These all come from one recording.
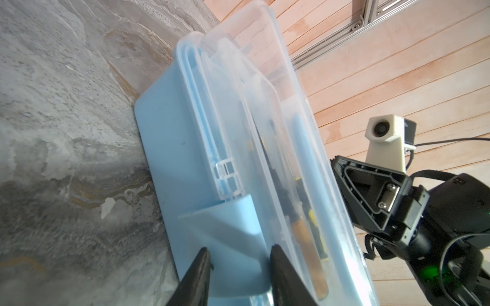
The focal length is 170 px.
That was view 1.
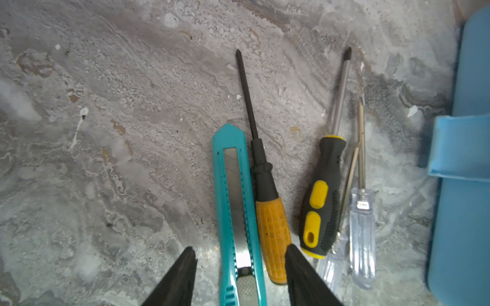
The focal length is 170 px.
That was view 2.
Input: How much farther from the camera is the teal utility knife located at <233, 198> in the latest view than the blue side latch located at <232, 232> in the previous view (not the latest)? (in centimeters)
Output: 3.8 centimeters.
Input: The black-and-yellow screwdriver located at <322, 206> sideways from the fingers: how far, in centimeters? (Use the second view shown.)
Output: Right by 5.9 centimeters.
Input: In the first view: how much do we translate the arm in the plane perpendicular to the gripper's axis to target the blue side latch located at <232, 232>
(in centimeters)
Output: Left by 0.3 centimeters, up by 1.7 centimeters.
